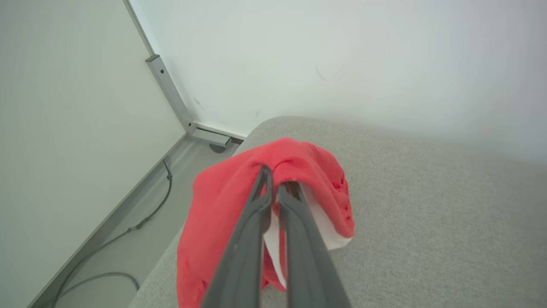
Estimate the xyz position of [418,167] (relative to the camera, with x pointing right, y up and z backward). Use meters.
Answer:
(0.202, -0.026, -0.287)

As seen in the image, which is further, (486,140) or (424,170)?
(486,140)

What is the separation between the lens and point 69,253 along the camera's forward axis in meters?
0.52

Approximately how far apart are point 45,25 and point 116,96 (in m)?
0.20

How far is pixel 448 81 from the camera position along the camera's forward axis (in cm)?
37.8

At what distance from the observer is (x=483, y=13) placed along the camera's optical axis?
0.961 feet

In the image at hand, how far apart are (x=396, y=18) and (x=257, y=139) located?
0.32 metres

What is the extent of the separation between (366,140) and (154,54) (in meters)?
0.63

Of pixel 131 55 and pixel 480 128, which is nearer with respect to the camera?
pixel 480 128

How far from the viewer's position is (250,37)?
0.49 metres

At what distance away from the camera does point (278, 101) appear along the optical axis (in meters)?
0.59

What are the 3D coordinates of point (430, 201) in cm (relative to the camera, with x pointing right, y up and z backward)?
(19.1, -6.5, -25.0)

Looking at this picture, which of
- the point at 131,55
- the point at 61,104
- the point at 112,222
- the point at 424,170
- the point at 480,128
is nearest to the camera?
the point at 424,170

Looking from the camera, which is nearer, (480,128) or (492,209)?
(492,209)

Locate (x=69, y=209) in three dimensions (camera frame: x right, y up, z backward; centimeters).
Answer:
(-50.9, -15.4, -50.6)

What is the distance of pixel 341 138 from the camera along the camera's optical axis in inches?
13.69

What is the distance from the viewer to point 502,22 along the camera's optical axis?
0.29 m

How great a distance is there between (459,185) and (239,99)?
1.825 feet

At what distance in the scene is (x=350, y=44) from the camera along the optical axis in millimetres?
409

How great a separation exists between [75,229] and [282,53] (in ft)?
2.27

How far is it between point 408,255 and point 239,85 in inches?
21.41

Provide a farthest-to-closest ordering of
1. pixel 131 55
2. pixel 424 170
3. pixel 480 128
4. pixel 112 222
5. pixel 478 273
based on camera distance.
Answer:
pixel 112 222 > pixel 131 55 > pixel 480 128 > pixel 424 170 > pixel 478 273

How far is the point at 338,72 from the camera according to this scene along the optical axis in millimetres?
457
